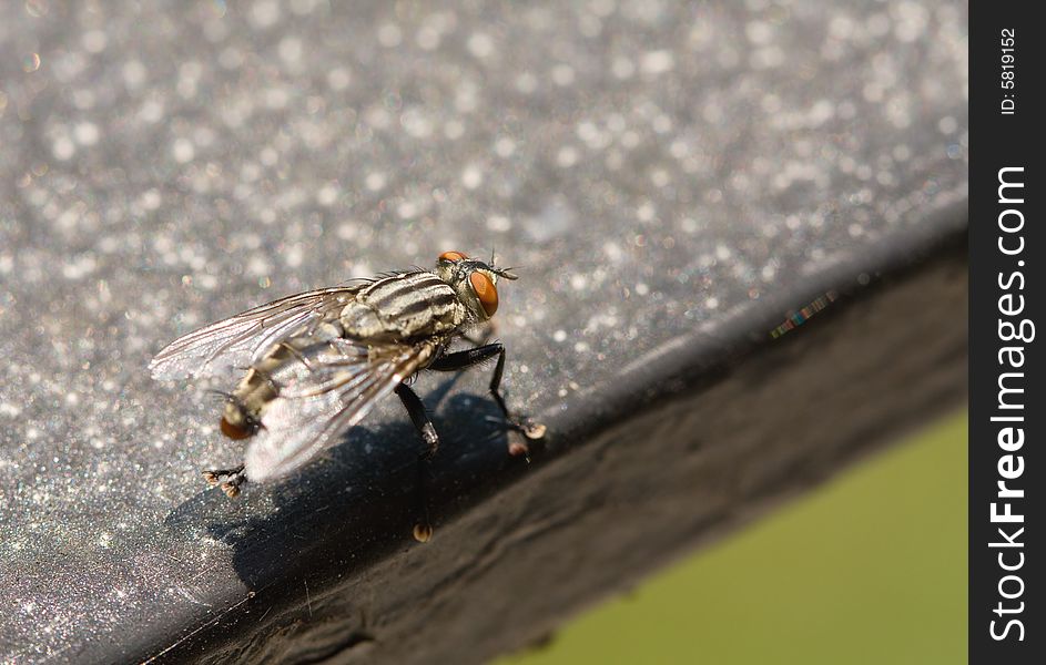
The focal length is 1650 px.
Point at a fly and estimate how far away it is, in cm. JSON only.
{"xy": [342, 361], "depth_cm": 5.4}
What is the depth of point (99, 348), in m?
0.059
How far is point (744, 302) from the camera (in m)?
0.060
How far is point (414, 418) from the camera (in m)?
0.056
